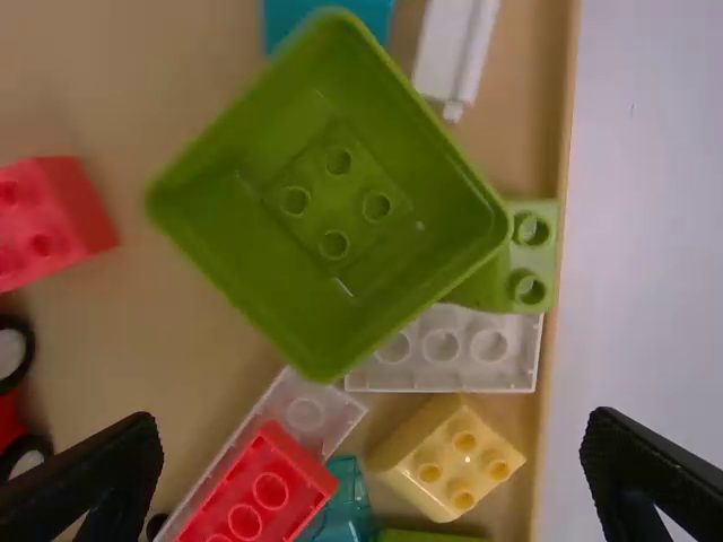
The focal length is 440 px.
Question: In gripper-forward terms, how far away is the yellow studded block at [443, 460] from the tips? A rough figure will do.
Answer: 3 cm more.

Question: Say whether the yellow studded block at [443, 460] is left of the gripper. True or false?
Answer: False

